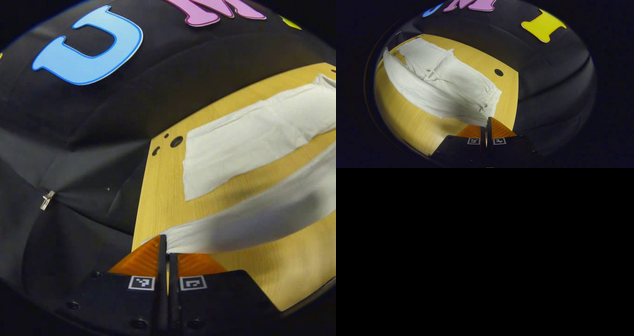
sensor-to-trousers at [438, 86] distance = 19.0 centimetres
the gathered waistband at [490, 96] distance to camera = 24.9 centimetres
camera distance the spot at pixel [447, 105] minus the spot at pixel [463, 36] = -22.1 centimetres
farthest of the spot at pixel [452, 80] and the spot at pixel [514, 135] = The spot at pixel [452, 80]
